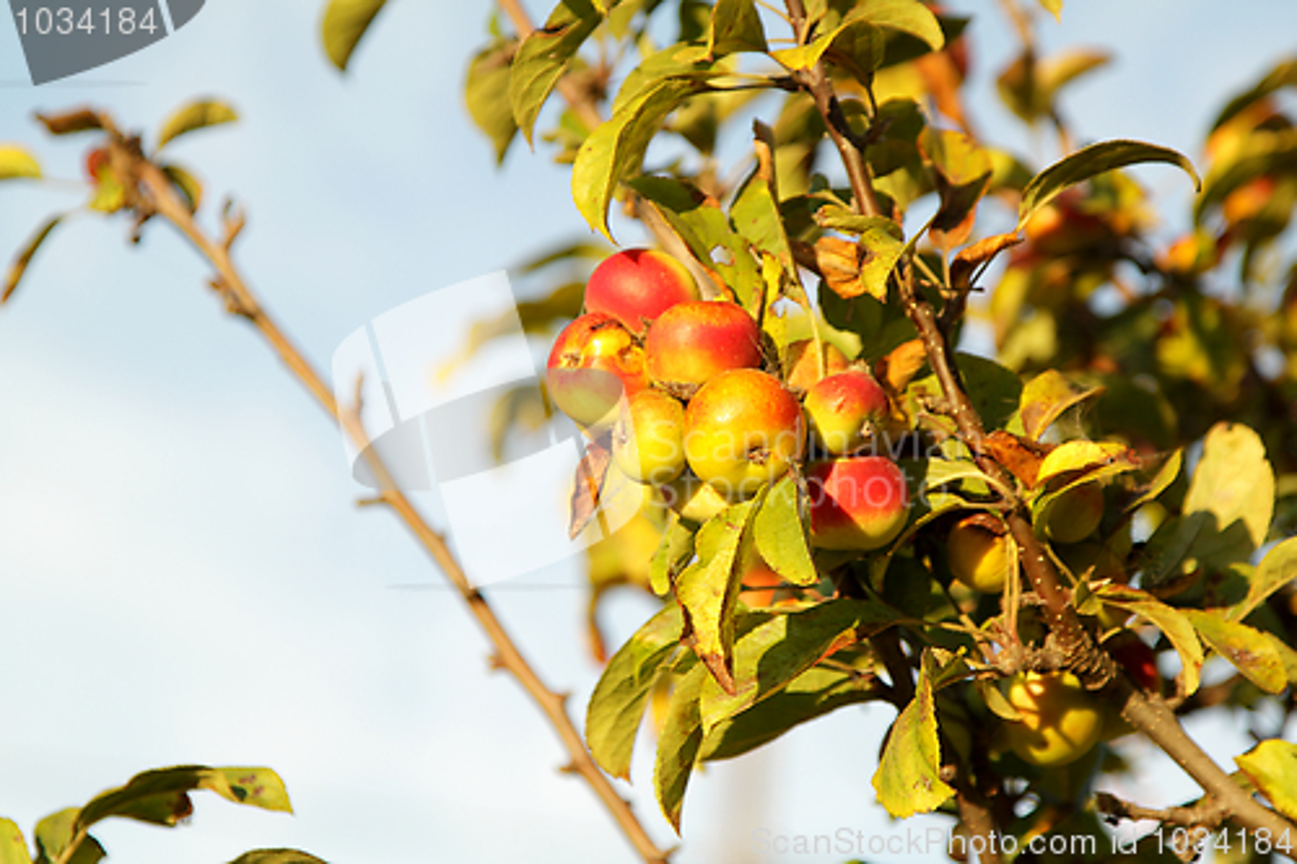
Ignore everything else; how wide is the apple at [743, 432]?
A) 4.1 cm
B) 6.3 cm
C) 2.6 cm
D) 1.7 cm
A
distance from camera to the green leaf at [175, 787]?
A) 28.0 cm
B) 58.0 cm
B
The cluster of apples length?
A) 51.6 cm
B) 12.8 cm
C) 103.8 cm
D) 25.7 cm
B
What is the distance between the apple at [743, 432] and the green leaf at [175, 787], measured point to point?
A) 5.6 cm
B) 12.0 cm
C) 26.0 cm
D) 2.6 cm
C
how long the green leaf at [175, 787] is?
A) 4.6 cm
B) 7.5 cm
C) 2.9 cm
B
